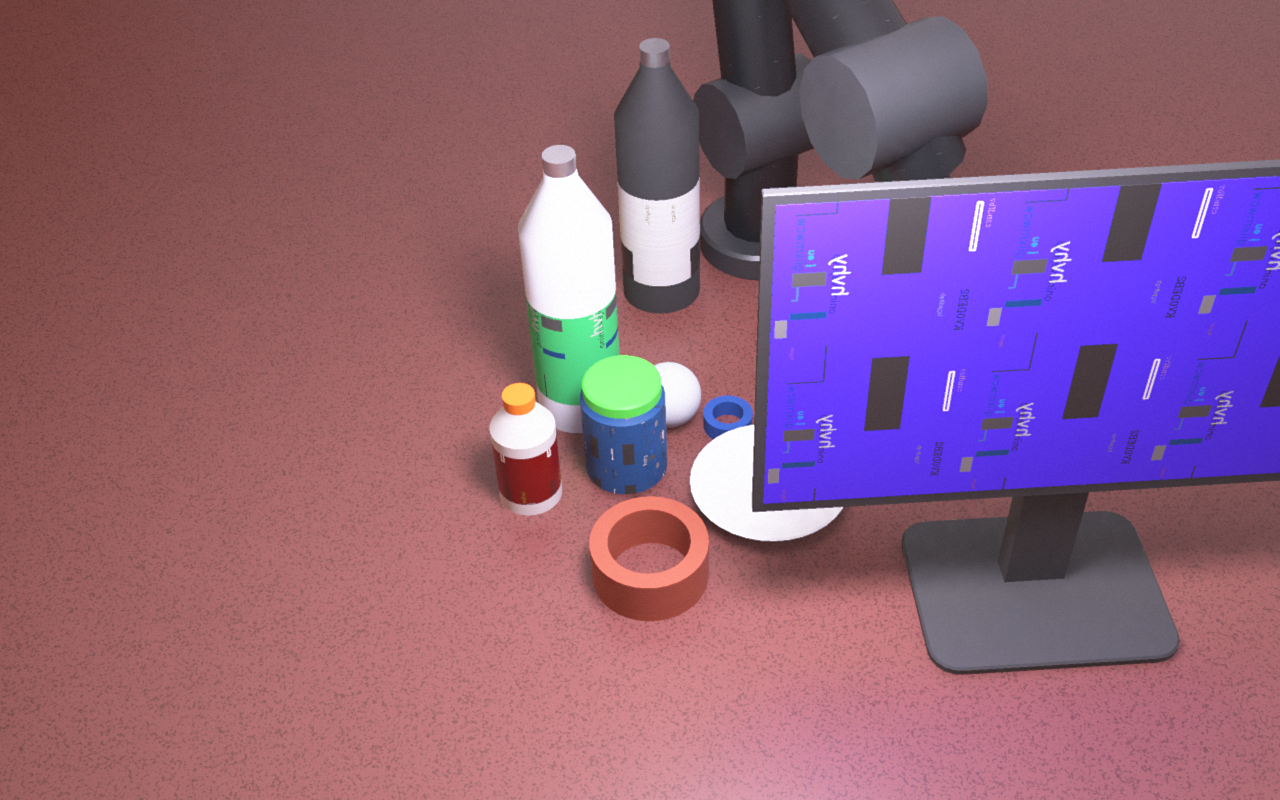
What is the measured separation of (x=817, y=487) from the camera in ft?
3.71

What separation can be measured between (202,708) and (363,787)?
17.1cm

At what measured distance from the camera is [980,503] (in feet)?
4.37

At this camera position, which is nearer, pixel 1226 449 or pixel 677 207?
pixel 1226 449

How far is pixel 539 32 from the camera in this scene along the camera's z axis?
2.02 metres

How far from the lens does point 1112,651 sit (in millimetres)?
1190

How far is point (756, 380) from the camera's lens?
3.438 feet

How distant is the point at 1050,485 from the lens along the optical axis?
114.4cm

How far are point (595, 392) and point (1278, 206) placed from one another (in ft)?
1.97

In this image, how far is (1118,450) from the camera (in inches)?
44.05

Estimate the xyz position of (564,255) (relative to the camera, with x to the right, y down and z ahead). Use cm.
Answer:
(-6.9, -13.2, 125.8)

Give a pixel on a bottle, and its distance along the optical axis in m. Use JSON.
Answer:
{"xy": [658, 186], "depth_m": 1.430}

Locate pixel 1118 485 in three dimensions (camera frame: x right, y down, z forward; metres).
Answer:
(0.400, 0.071, 1.149)

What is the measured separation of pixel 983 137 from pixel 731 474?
0.69m

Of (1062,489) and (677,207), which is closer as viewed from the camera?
(1062,489)

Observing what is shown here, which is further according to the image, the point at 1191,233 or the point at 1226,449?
the point at 1226,449

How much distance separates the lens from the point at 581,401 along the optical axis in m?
1.31

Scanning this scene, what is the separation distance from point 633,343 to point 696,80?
1.812 feet

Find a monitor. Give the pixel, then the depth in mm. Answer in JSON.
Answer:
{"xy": [1021, 383], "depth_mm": 1061}
